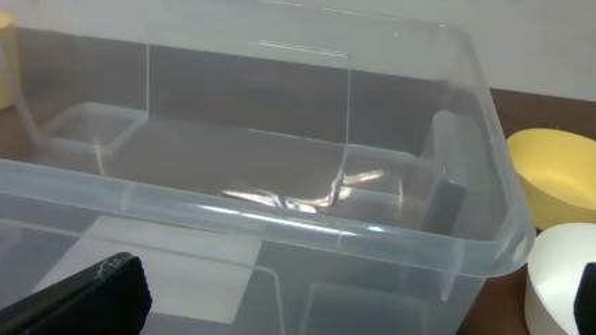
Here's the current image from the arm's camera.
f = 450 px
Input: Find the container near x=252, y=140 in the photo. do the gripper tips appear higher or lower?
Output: The gripper tips are lower in the photo.
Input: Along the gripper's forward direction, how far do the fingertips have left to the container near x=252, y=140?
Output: 12.2 in in the pointing direction.
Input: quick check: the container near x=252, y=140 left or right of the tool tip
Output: I'd say left.
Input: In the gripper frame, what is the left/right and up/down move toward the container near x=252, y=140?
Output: Move the gripper 3.9 in to the left and 4.4 in down.
